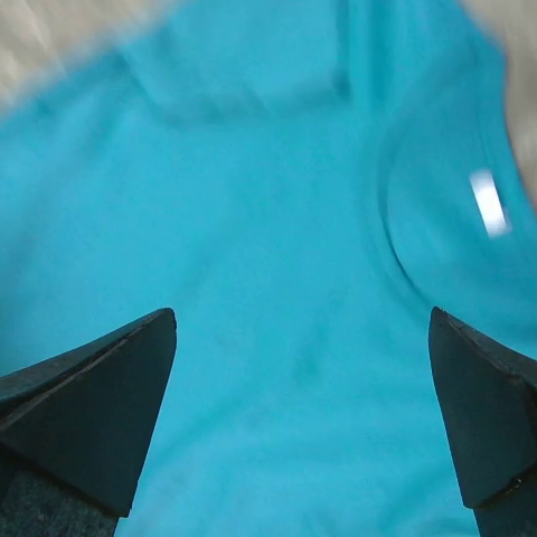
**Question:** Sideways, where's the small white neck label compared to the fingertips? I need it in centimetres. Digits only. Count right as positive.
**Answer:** 10.8

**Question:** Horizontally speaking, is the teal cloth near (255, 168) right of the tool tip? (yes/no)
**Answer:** no

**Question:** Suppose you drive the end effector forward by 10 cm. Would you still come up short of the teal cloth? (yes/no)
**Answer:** yes

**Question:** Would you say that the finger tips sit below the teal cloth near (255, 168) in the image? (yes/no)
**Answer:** yes

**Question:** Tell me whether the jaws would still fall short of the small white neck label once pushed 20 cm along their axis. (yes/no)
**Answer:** no

